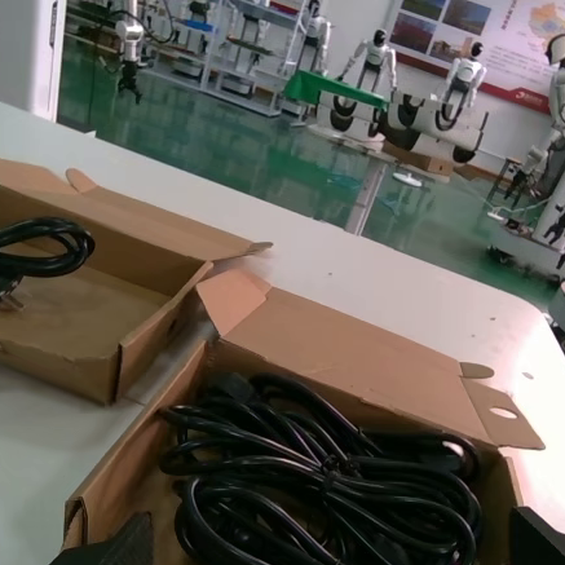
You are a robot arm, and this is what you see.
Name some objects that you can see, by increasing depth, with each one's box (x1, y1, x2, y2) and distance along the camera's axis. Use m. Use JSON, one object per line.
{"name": "brown cardboard box", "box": [383, 141, 454, 177], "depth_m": 1.768}
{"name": "white humanoid robot", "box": [116, 0, 145, 105], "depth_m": 2.243}
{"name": "white humanoid robot", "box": [337, 30, 397, 92], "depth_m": 4.444}
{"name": "white humanoid robot", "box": [297, 0, 332, 75], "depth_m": 4.602}
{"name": "white humanoid robot", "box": [440, 41, 486, 128], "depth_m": 4.701}
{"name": "metal shelf rack", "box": [66, 0, 309, 118], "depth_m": 4.797}

